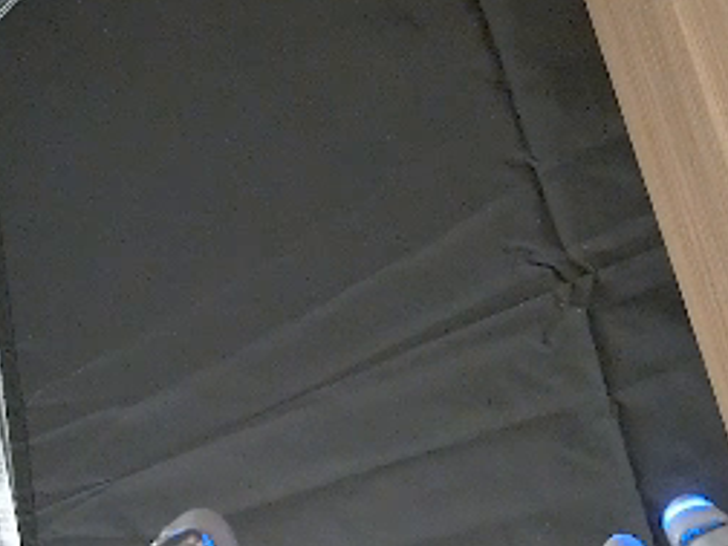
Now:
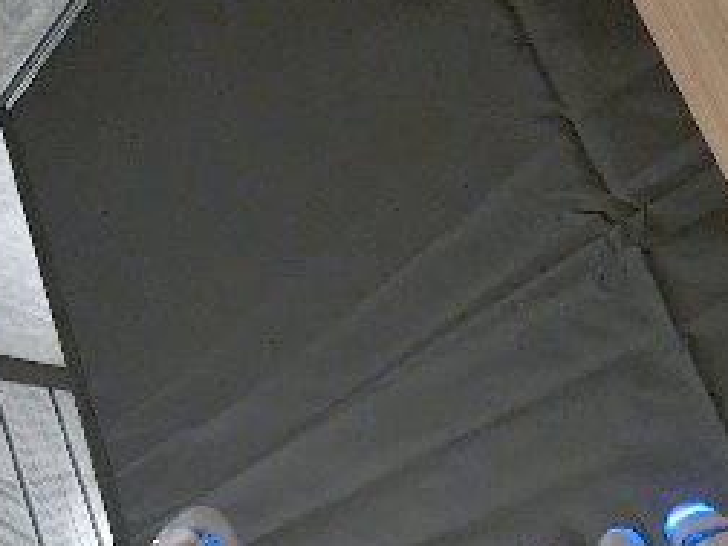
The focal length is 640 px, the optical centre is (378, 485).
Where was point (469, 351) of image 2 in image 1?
[409, 380]
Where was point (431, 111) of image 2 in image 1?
[405, 134]
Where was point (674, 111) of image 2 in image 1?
[634, 184]
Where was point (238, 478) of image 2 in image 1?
[159, 466]
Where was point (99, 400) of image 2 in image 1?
[25, 360]
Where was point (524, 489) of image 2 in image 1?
[443, 527]
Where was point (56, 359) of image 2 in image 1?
out of view
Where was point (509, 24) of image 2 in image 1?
[491, 66]
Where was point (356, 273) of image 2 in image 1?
[309, 280]
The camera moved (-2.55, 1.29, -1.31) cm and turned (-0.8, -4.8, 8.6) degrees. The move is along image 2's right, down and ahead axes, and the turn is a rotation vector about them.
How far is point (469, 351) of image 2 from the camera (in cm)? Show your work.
Same point in image 1: (409, 380)
Lens distortion: small, but non-square pixels can throw off triangulation
Depth by eye: about 69.8 cm
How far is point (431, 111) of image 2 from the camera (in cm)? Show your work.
Same point in image 1: (405, 134)
Lens distortion: small, but non-square pixels can throw off triangulation
Depth by eye: about 70.9 cm
